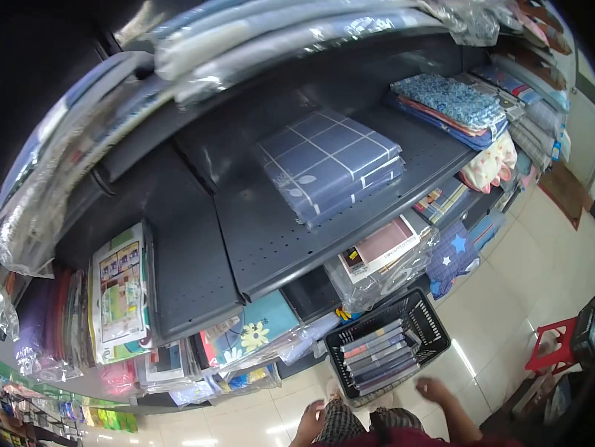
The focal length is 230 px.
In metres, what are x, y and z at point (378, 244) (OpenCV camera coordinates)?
(0.206, 0.054, 0.555)

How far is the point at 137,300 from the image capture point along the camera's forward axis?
1.322 feet

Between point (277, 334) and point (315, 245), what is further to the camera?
point (277, 334)

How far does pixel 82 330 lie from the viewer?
1.328 ft

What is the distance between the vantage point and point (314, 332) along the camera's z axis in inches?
33.95

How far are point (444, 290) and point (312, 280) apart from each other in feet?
1.979

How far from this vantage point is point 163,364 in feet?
1.914

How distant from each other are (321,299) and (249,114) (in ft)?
1.984

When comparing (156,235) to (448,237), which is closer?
(156,235)

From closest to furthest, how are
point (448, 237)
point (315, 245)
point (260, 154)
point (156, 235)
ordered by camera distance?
point (315, 245)
point (260, 154)
point (156, 235)
point (448, 237)

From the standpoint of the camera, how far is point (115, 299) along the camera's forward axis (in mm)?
415

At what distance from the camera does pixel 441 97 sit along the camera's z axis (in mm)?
495

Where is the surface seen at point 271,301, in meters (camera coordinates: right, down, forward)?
(-0.073, 0.224, 0.627)

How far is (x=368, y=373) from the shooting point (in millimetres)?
670

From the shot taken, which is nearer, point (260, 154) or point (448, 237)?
point (260, 154)

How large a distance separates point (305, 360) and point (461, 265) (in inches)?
36.53

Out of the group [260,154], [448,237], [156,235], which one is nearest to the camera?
[260,154]

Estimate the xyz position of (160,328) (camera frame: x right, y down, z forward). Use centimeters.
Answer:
(-29.3, 23.2, 39.1)

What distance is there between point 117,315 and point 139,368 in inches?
16.03

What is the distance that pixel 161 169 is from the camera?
684mm

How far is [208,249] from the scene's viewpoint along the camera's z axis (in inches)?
19.74

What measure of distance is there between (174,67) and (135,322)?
1.619 ft

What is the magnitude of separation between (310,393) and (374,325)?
1.916 ft
